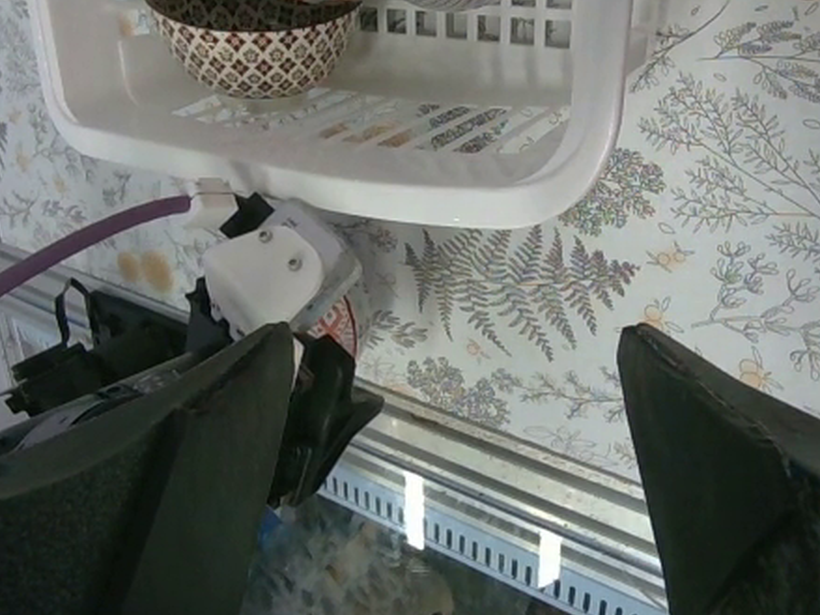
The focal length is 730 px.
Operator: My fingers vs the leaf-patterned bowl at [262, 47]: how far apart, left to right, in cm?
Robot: Left by 9.6 cm
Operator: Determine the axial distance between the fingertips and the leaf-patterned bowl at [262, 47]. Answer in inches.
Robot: 8.3 in
